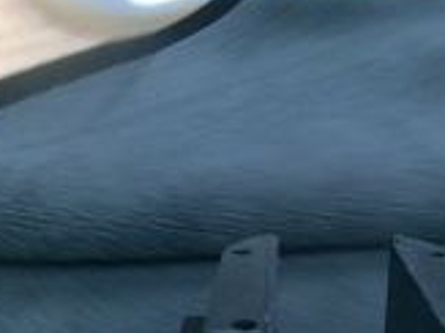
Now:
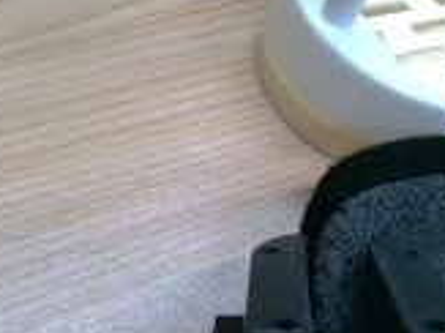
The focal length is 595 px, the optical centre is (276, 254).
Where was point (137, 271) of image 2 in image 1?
out of view
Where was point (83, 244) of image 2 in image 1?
out of view
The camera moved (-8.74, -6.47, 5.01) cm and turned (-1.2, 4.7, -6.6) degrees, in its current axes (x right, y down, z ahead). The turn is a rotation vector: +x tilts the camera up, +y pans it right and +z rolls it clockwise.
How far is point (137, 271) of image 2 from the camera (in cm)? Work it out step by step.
In image 1: out of view, so can't triangulate
Depth ≈ 11.1 cm
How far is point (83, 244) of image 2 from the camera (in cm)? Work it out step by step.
In image 1: out of view, so can't triangulate
Depth ≈ 11.0 cm
